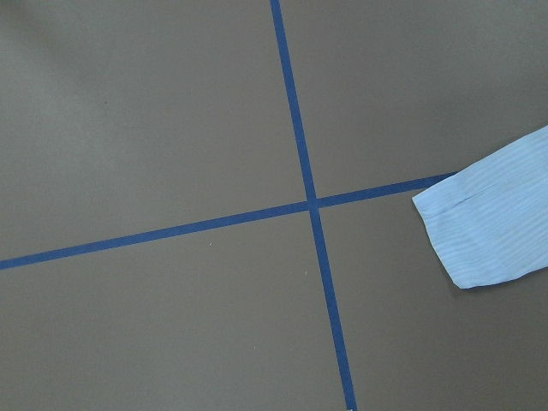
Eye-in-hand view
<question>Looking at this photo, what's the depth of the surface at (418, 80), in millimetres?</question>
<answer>410 mm</answer>
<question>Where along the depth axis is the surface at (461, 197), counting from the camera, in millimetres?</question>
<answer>388 mm</answer>
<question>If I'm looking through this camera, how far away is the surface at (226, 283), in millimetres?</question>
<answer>411 mm</answer>
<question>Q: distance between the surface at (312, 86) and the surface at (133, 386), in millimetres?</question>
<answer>365 mm</answer>
